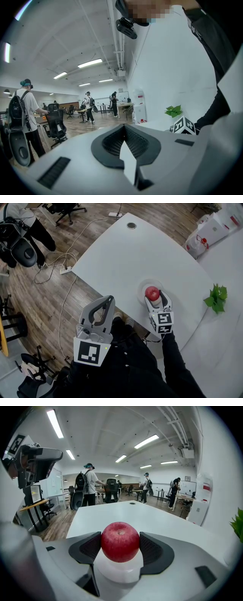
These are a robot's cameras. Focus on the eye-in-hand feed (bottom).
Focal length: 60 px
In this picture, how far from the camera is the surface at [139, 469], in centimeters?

580.9 centimeters

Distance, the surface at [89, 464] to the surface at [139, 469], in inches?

237.3 inches

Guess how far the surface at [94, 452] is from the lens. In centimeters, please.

319.4 centimeters

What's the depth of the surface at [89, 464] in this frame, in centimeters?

137.1 centimeters

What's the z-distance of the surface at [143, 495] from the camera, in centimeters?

332.9 centimeters

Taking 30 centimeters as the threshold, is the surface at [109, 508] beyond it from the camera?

yep

